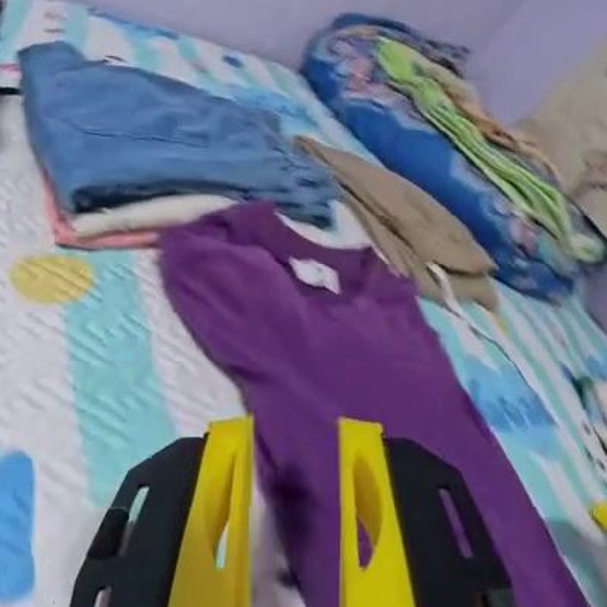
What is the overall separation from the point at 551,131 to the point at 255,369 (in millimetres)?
1296

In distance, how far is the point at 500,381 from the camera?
1.780 ft

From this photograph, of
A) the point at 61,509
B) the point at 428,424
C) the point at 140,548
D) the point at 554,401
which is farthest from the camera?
the point at 554,401

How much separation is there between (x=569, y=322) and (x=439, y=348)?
2.496 feet

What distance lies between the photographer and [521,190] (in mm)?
826

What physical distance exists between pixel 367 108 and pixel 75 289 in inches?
37.09

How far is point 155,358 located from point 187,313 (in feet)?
0.142

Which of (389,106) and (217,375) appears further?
(389,106)

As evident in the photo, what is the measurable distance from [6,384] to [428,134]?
969 mm

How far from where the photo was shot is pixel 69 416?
20.5 cm

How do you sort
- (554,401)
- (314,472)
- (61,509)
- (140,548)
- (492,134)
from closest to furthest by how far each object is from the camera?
(140,548)
(61,509)
(314,472)
(554,401)
(492,134)

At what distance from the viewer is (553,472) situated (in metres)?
0.471

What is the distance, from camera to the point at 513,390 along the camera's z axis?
55.1 centimetres

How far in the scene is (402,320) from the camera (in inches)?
18.28

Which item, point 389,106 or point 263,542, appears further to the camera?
point 389,106

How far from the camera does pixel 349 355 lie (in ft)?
1.206

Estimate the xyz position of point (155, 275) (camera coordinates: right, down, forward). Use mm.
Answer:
(-111, -25, 318)

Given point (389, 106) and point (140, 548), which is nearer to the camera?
point (140, 548)

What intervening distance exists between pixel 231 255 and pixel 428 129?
0.792m

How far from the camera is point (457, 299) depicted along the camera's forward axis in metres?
0.615

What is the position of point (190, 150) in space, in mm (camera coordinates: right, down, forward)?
(-96, -136, 362)

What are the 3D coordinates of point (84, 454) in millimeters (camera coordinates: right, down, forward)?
(-115, 72, 193)

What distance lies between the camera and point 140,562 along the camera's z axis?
6.8 centimetres
